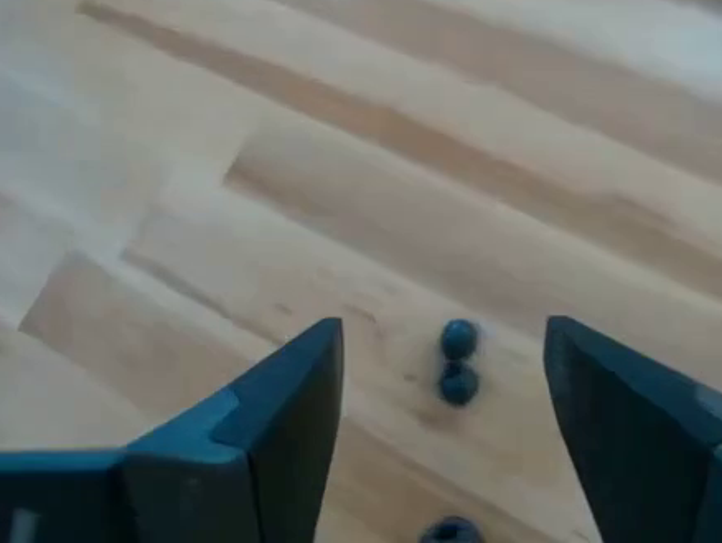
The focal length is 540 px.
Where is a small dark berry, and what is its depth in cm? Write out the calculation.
Location: (459, 383)
Edge pixels: (459, 362), (459, 405)
Size in pixels = 405 - 362 = 43 px
Actual size ≈ 1.5 cm
Distance = focal length * actual size / size in pixels = 540 * 1.5 / 43 = 18.8 cm
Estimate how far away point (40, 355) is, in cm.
21.4
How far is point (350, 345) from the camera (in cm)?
20.5
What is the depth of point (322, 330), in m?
0.10
